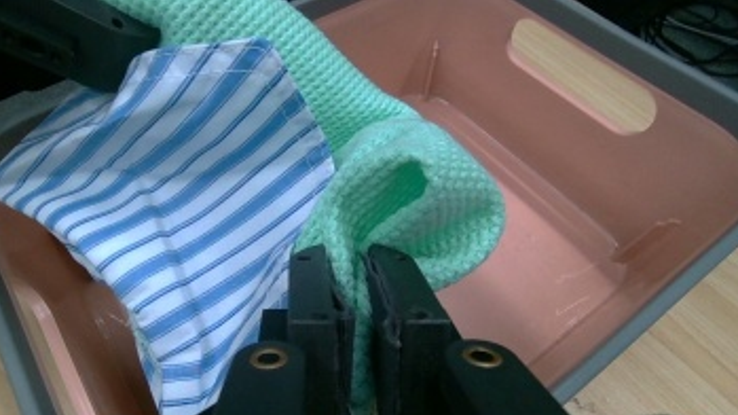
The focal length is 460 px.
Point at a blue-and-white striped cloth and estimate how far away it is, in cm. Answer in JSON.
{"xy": [170, 172], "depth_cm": 13.2}
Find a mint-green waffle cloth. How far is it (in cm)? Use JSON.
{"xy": [411, 200], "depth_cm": 9.7}
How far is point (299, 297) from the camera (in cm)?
7.9
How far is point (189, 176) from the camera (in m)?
0.13
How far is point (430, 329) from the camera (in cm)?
7.2
